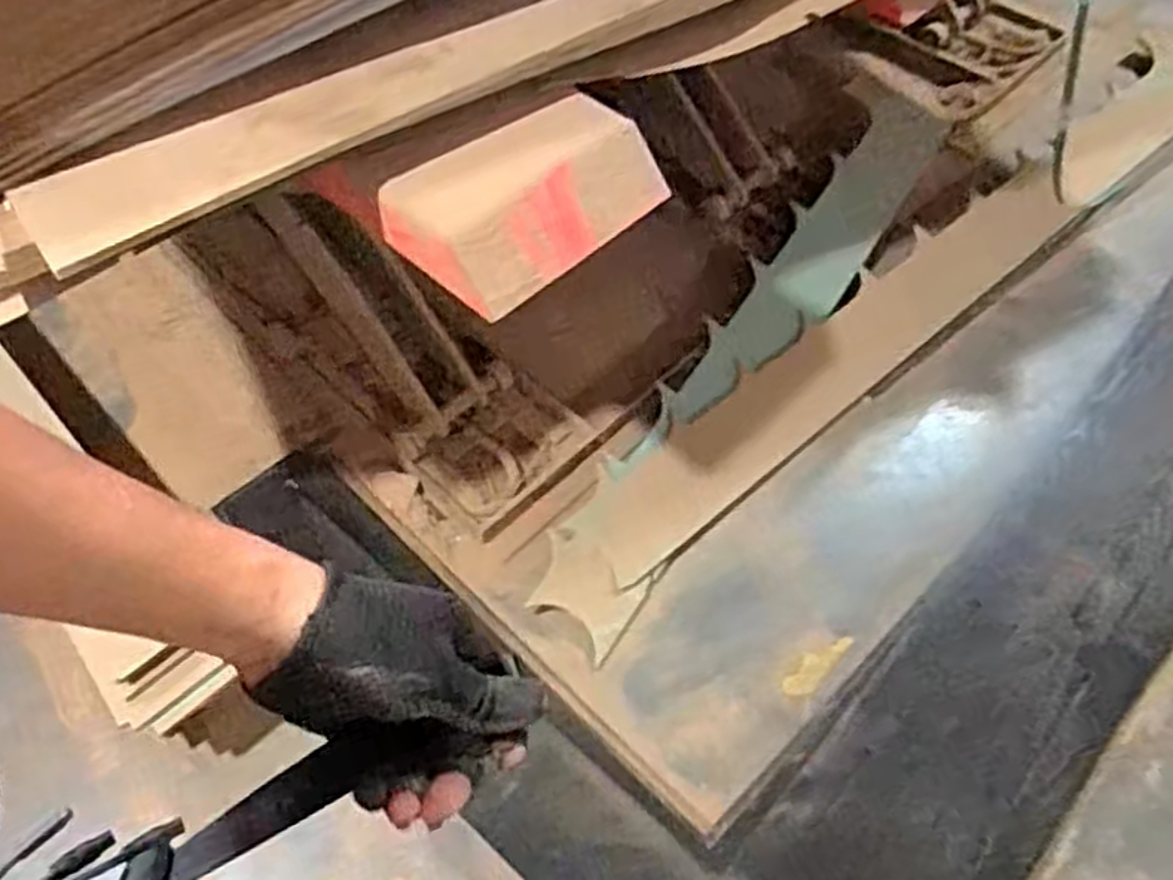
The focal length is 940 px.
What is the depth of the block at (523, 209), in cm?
114.2
